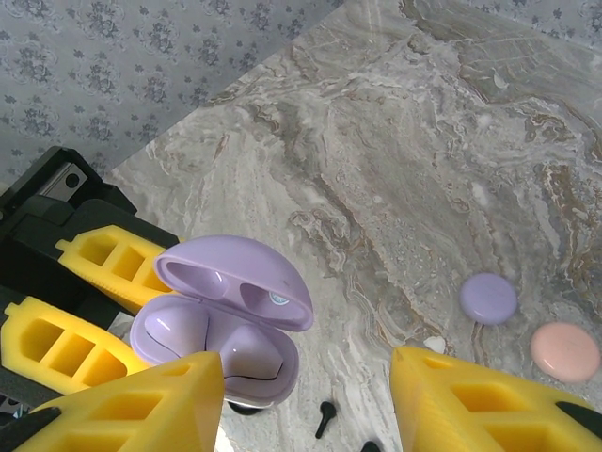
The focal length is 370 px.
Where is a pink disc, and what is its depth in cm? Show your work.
Location: (564, 352)
Edges: (565, 323), (565, 382)
Apparent span = 382 − 323 = 59 px
Physical span ≈ 4.9 cm
Distance = focal length × physical span ÷ apparent span = 370 × 4.9 ÷ 59 = 30.7 cm
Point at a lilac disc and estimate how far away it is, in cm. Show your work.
Location: (489, 298)
Edges: (476, 321), (499, 276)
Apparent span = √((499 − 476)² + (321 − 276)²) = 51 px
Physical span ≈ 4.9 cm
Distance = focal length × physical span ÷ apparent span = 370 × 4.9 ÷ 51 = 35.5 cm
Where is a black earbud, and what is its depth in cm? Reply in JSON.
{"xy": [326, 415], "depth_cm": 34.0}
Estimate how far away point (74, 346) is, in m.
0.111
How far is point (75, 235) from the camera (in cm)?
12.4
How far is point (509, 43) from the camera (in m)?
0.514
